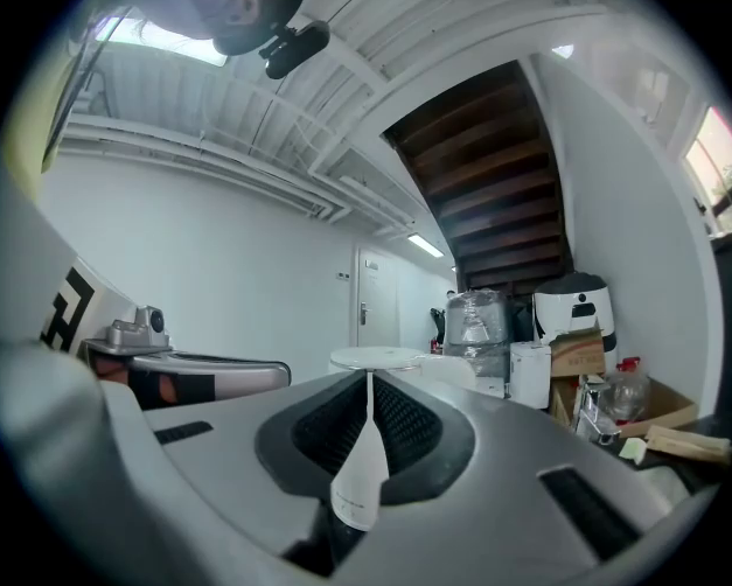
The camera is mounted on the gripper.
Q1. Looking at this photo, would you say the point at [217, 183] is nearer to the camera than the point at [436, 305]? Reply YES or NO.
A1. YES

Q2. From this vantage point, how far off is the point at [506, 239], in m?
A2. 1.57 m

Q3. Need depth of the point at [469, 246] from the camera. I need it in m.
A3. 1.88 m

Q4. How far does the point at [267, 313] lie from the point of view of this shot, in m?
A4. 1.82 m

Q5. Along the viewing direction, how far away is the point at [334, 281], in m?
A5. 2.45 m

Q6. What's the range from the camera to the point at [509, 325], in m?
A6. 1.16 m

